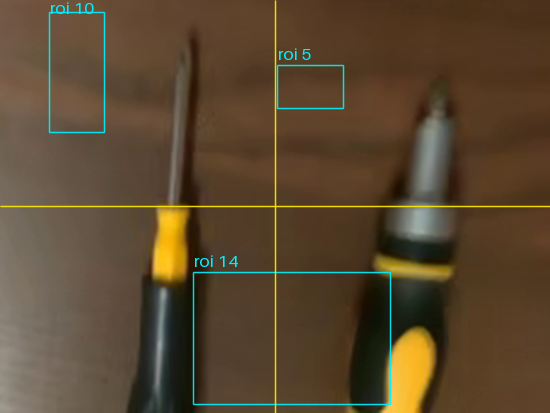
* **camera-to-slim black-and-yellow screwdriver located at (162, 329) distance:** 25.2 cm
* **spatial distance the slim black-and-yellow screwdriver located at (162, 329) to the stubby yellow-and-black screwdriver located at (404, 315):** 7.7 cm
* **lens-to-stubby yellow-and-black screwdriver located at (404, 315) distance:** 25.8 cm
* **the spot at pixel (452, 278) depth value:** 28.7 cm
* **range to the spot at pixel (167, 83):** 25.2 cm
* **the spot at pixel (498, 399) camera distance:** 30.2 cm
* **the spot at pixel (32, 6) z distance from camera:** 23.8 cm
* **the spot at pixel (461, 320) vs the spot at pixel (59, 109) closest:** The spot at pixel (59, 109)
